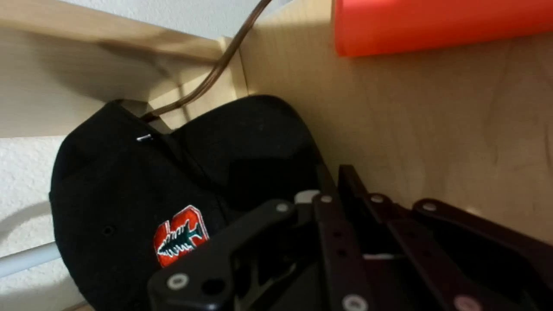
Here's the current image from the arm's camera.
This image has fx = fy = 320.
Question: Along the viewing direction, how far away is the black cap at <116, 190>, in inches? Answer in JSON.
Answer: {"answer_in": 7.8}

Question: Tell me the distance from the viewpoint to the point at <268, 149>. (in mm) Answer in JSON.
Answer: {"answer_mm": 195}

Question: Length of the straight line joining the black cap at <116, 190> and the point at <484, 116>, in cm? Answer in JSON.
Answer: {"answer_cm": 21.2}

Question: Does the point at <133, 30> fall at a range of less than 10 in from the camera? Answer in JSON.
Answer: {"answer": true}

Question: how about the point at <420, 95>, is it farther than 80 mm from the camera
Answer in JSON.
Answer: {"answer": true}

